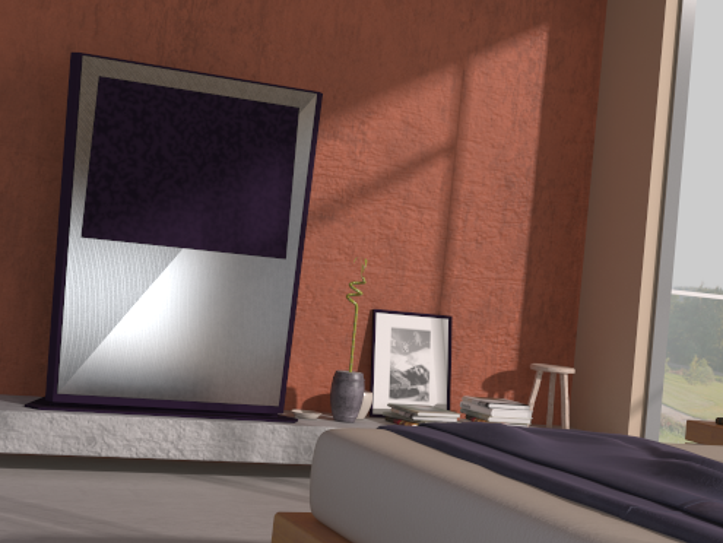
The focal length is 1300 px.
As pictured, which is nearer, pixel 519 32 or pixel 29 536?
pixel 29 536

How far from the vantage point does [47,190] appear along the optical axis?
20.2ft

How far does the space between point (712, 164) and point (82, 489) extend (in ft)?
63.5

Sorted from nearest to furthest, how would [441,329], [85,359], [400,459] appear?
[400,459], [85,359], [441,329]

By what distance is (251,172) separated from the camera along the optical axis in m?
6.10

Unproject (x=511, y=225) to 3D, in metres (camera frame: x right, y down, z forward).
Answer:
(0.83, -0.25, 7.12)

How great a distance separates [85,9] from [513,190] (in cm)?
249

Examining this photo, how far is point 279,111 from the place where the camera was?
6164 mm

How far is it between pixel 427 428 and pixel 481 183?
11.4 feet

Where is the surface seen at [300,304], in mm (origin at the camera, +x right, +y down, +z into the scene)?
(-312, 165, 6667)

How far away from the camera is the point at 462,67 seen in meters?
6.97

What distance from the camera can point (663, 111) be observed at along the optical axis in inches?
268

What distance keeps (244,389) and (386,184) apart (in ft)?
4.67

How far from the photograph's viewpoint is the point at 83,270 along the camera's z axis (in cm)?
579

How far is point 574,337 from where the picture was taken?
731 centimetres

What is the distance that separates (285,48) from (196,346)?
164cm

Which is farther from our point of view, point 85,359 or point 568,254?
point 568,254

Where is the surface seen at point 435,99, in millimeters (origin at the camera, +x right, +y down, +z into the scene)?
(401, -924, 6919)

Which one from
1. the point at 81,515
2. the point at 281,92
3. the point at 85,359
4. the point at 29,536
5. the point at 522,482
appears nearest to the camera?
the point at 522,482

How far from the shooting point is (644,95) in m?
6.89

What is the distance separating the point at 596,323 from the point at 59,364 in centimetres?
296

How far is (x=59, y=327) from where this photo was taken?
5.75m

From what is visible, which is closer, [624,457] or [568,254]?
[624,457]
